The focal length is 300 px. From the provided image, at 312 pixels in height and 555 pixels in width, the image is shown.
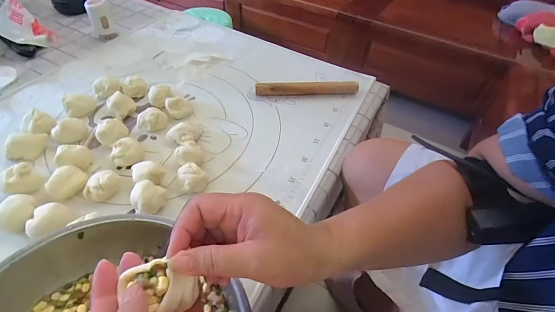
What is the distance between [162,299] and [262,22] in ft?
4.46

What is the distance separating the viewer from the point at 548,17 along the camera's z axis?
1.02 m

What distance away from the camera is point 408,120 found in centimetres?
132.4

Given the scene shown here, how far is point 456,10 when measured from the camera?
131.3 centimetres

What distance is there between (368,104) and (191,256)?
0.50m

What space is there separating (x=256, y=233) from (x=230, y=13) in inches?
54.36

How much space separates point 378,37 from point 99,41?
3.029 feet

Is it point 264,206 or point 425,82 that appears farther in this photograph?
point 425,82

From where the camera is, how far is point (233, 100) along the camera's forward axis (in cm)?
59.9

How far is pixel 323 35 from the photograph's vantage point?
136.5 cm

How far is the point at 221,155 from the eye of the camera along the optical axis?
1.646 feet

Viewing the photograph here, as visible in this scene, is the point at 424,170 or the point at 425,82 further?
the point at 425,82

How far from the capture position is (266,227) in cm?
21.5

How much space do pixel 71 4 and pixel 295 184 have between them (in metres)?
0.81

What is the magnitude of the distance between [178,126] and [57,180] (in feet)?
0.60

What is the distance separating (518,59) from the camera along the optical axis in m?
1.05

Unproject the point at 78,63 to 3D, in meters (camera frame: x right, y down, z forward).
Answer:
(-0.428, -0.198, 0.646)

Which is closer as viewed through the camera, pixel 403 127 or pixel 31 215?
pixel 31 215

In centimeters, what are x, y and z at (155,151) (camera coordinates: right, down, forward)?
(-20.2, -0.7, 49.8)

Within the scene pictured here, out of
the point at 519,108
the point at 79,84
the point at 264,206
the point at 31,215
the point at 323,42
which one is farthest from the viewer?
the point at 323,42

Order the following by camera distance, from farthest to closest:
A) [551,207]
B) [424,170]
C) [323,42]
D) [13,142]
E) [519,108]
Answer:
[323,42] → [519,108] → [13,142] → [424,170] → [551,207]

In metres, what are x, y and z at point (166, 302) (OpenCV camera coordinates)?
(-0.074, 0.098, 0.202)

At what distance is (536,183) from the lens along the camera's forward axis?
0.811 ft
